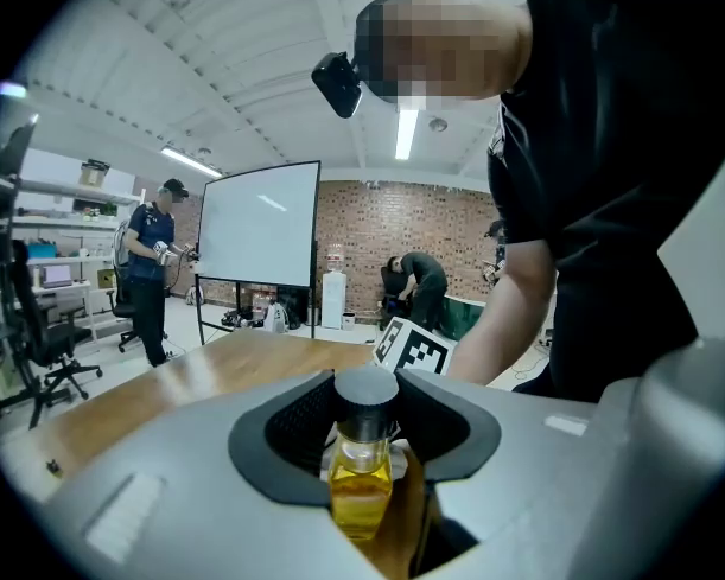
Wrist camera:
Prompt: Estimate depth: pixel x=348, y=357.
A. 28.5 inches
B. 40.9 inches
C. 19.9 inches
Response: C

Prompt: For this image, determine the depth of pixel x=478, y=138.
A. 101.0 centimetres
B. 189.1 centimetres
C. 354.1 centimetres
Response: B

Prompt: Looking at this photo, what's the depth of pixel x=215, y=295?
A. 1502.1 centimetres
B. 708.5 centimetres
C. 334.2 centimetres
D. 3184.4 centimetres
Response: C

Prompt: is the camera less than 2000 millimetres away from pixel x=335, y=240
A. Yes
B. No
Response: B

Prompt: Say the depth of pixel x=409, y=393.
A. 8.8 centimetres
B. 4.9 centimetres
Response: A

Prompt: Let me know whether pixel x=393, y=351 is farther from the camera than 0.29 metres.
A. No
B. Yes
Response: A

